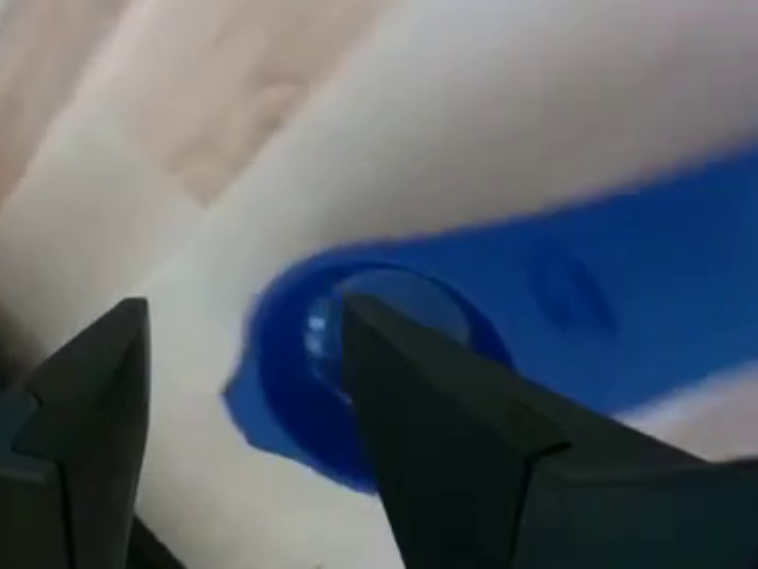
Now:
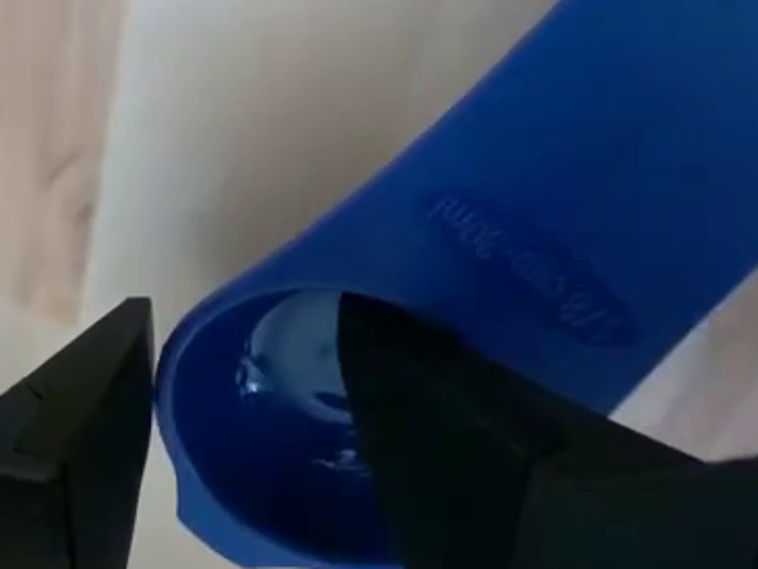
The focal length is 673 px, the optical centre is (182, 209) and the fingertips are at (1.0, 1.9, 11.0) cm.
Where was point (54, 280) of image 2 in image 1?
[215, 165]
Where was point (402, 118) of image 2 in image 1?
[583, 168]
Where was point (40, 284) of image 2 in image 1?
[198, 163]
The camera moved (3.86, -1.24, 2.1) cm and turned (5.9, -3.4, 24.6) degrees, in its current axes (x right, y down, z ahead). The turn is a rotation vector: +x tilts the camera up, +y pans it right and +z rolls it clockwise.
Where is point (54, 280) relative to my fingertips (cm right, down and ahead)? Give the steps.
Same point in image 1: (215, 165)
Lens distortion: small
Corrected for the turn = (215, 165) rotated by (-5.9, 3.4, -24.6) degrees = (247, 214)
Disparity in x = 247 - 54 = 193 px
Pixels from centre = 247 - 182 = 65 px
Depth = (focal length * move right - pixels from centre * move ahead) / disparity = (673 * 3.86 - 65 * 2.1) / 193 = (2597.78 - 136.5) / 193 = 2461.28 / 193 = 12.8 cm
Right of the camera = (x - centre x) * depth / focal length = (54 - 182) * 12.8 / 673 = -2.4 cm
Down from the camera = (y - centre y) * depth / focal length = (280 - 209) * 12.8 / 673 = 1.4 cm
From the fingertips = (right, down, depth) - fingertips = (-2.4, 1.4, 12.8) - (1.0, 1.9, 11.0) = (-3.4, -0.5, 1.8) cm
Would the fingertips close on that exact spot? no
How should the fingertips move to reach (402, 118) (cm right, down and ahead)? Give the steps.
Same point in image 1: (583, 168)
Lens distortion: small
Corrected for the turn = (583, 168) rotated by (-5.9, 3.4, -24.6) degrees = (591, 60)
Disparity in x = 591 - 402 = 189 px
Pixels from centre = 591 - 182 = 409 px
Depth = (focal length * move right - pixels from centre * move ahead) / disparity = (673 * 3.86 - 409 * 2.1) / 189 = (2597.78 - 858.9) / 189 = 1738.88 / 189 = 9.2 cm
Right of the camera = (x - centre x) * depth / focal length = (402 - 182) * 9.2 / 673 = 3.0 cm
Down from the camera = (y - centre y) * depth / focal length = (118 - 209) * 9.2 / 673 = -1.2 cm
From the fingertips = (right, down, depth) - fingertips = (3.0, -1.2, 9.2) - (1.0, 1.9, 11.0) = (2.0, -3.1, -1.8) cm
Would the fingertips close on that exact spot? no
